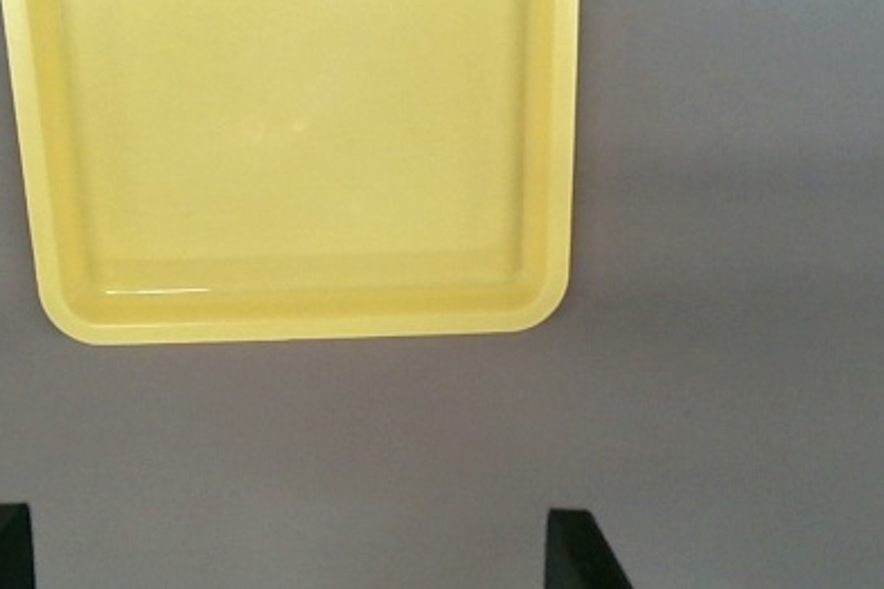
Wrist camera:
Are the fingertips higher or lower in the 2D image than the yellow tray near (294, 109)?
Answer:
lower
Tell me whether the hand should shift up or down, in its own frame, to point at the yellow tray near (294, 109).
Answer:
up
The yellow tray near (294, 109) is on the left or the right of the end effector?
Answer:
left
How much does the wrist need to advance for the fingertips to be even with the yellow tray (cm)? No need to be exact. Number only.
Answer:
39
